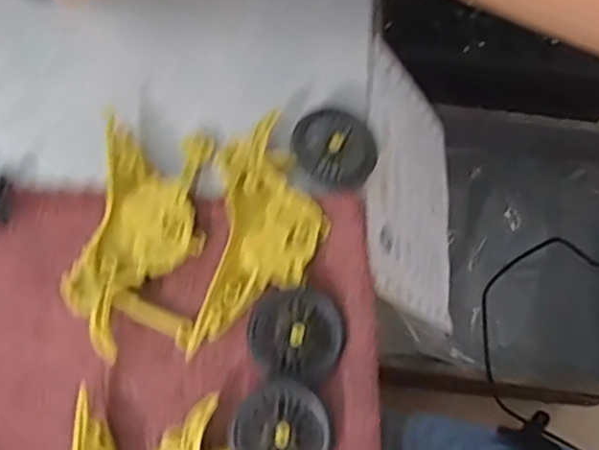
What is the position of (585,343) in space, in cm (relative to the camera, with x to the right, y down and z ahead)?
(39.1, 16.3, 86.9)

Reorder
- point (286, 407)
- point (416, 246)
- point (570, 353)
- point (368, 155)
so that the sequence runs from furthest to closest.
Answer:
1. point (570, 353)
2. point (416, 246)
3. point (368, 155)
4. point (286, 407)

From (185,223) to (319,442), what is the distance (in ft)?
0.34

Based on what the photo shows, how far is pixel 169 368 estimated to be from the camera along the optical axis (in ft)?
0.84

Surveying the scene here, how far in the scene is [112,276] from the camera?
254 mm

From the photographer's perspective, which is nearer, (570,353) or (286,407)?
(286,407)

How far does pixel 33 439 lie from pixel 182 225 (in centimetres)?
10.0

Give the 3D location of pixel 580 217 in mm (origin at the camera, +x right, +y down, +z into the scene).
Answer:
(420, -12, 948)

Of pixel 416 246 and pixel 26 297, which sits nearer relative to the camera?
pixel 26 297

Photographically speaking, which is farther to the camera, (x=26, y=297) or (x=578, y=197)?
(x=578, y=197)

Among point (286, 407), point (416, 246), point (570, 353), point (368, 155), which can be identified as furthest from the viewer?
point (570, 353)

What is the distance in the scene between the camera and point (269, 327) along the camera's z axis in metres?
0.26

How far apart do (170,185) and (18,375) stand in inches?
3.80

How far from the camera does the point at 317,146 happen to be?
0.910 feet

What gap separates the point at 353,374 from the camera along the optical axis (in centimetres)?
24.9

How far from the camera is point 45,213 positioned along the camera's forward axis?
27.2 cm

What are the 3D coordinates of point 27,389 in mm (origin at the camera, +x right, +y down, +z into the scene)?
(-107, 65, 252)

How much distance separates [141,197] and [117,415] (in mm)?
88

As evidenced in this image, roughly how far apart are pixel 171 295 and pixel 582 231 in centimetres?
82.1

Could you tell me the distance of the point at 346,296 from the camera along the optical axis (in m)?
0.26

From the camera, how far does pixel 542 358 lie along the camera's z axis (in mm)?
873

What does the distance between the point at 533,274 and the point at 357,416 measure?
71.6 centimetres

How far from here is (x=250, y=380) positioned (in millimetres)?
252
